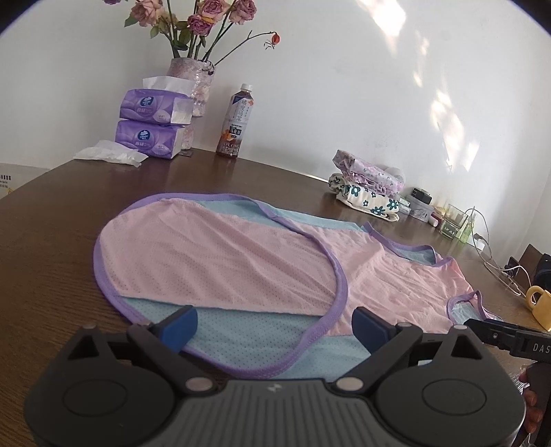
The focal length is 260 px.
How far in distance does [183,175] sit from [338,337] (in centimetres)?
37.0

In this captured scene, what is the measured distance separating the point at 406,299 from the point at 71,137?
3.218ft

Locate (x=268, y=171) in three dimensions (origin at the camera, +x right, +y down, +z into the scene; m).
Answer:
(-0.019, -0.201, 0.643)

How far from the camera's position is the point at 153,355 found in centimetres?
7.1

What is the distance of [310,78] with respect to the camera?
62.6 cm

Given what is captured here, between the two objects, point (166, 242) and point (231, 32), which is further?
point (231, 32)

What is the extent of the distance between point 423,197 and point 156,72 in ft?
3.167

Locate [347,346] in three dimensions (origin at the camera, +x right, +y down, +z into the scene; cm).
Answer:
(5.4, 7.4, 17.9)

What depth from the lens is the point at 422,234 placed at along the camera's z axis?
620 mm

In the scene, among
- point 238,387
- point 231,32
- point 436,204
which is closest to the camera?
point 238,387

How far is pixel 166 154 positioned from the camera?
464 mm

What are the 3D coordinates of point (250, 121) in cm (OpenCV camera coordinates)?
(-7.2, -36.8, 67.6)

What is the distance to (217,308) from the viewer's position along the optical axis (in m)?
0.175

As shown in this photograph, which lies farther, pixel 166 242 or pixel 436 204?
pixel 436 204

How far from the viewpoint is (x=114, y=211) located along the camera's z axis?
0.800ft

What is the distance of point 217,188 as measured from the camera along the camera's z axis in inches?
15.87

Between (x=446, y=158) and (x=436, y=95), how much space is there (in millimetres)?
257

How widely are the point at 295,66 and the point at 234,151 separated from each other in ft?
1.040

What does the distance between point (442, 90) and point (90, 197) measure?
1064 millimetres

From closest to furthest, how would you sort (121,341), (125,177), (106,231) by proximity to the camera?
(121,341) < (106,231) < (125,177)

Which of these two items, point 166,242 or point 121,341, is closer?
point 121,341

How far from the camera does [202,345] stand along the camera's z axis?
5.67 inches

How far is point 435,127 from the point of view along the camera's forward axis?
2.387 ft
